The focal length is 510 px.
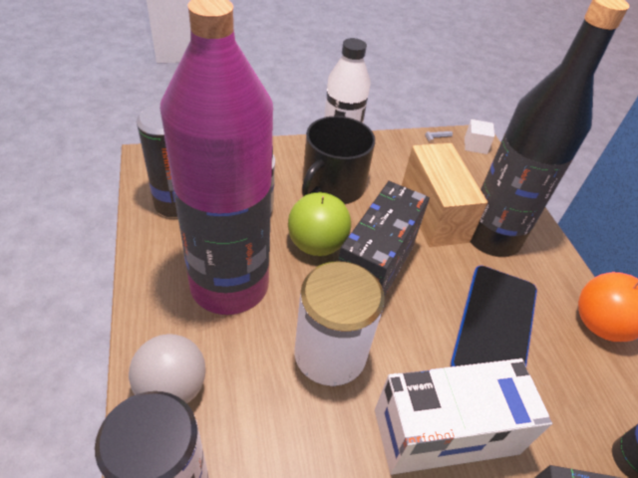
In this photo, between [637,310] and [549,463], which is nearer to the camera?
[549,463]

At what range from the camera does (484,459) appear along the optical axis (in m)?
0.470

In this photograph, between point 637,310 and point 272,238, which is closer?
point 637,310

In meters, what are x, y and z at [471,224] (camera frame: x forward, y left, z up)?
(0.625, -0.185, 0.018)

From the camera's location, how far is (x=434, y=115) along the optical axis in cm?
250.2

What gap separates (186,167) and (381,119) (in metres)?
2.130

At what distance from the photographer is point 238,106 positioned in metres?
0.377

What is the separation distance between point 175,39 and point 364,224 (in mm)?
2321

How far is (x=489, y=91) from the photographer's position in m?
2.696

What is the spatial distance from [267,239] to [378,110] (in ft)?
6.904

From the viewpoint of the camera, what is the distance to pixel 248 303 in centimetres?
54.8

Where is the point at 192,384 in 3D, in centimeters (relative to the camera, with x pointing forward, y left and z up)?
(44.8, 11.0, -12.7)

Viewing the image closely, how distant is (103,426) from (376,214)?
32.6cm

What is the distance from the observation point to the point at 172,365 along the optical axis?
438 millimetres

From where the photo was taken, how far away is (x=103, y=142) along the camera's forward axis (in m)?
2.148

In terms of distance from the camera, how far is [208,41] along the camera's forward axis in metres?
0.352
